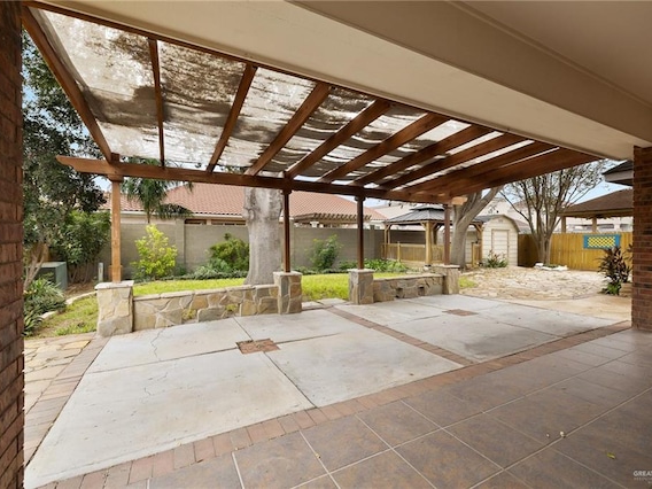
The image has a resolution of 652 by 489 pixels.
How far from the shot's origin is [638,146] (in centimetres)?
458

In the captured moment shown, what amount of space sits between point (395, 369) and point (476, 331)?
7.14 feet

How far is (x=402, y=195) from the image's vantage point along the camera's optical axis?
24.5 ft

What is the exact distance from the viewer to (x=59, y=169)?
6.33 m

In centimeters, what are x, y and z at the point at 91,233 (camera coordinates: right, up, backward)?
(-730, 34, -1008)

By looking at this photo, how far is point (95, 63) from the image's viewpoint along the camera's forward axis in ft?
9.26

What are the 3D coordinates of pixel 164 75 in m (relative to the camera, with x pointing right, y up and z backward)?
(-1.52, 1.60, -3.04)

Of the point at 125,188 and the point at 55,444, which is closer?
the point at 55,444

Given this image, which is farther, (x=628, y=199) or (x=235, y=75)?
(x=628, y=199)

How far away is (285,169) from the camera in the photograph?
612 centimetres

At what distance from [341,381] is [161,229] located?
10589 millimetres

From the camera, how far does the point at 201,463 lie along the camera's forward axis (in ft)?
6.66

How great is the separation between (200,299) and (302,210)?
12339 mm

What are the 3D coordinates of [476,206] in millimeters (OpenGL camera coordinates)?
(6843, 1738, -14311)

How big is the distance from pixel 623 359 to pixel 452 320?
2331mm

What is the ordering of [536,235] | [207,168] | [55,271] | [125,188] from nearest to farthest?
[207,168]
[55,271]
[125,188]
[536,235]

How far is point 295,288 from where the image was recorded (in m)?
6.29

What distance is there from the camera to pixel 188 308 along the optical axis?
553cm

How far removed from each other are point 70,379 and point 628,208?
52.8 feet

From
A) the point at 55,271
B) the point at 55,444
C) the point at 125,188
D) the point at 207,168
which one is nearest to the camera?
the point at 55,444

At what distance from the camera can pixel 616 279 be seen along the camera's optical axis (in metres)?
8.55

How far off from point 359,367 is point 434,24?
10.7 feet

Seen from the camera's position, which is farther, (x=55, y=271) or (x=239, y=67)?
(x=55, y=271)
